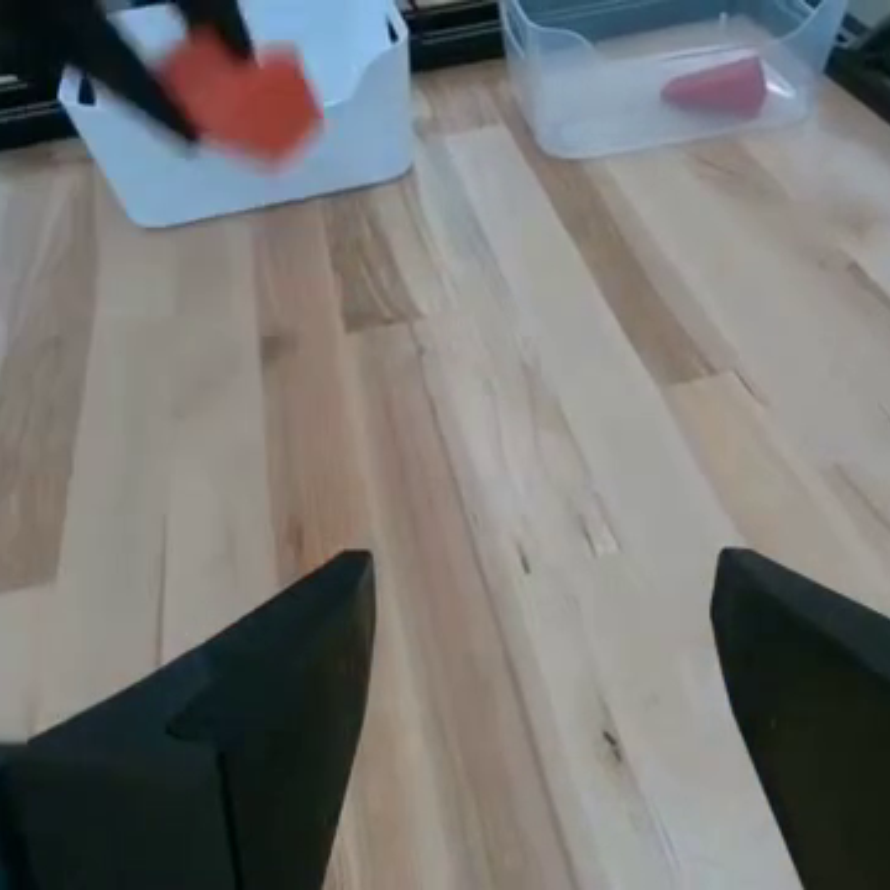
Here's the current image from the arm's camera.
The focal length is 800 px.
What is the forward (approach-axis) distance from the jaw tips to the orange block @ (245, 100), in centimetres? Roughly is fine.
22

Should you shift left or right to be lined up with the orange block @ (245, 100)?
left

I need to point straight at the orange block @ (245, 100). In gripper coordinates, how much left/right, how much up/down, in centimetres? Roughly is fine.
9 to the left, 7 up

